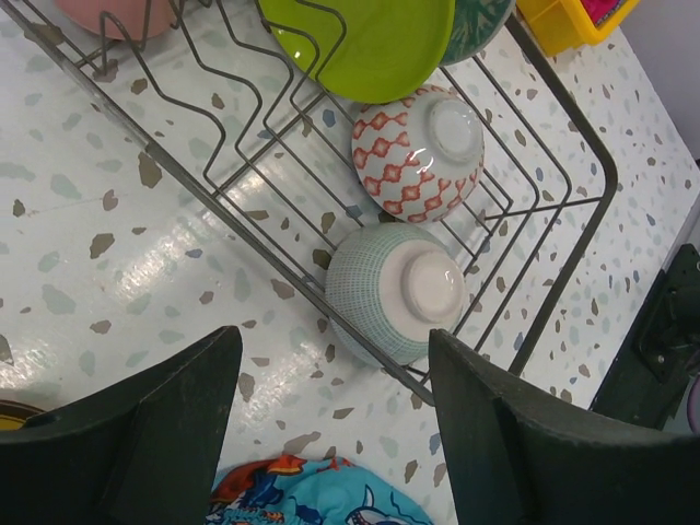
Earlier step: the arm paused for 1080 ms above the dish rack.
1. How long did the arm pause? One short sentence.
The arm paused for 1080 ms.
2. Relative to the camera, is pixel 84,372 farther off than pixel 514,267? Answer yes or no.
No.
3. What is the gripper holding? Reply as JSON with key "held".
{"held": null}
4. Could you estimate how far the mint bowl near 394,290 is from the camera in centimetres?
Approximately 28.1cm.
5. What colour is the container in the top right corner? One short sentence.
The container is yellow.
6. How far is pixel 174,295 from where the picture was taken in centimetres?
Approximately 28.8cm.
7. which of the lime-green plate near 361,44 and pixel 677,260 does the camera see from farther away
Pixel 677,260.
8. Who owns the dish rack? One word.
Unknown
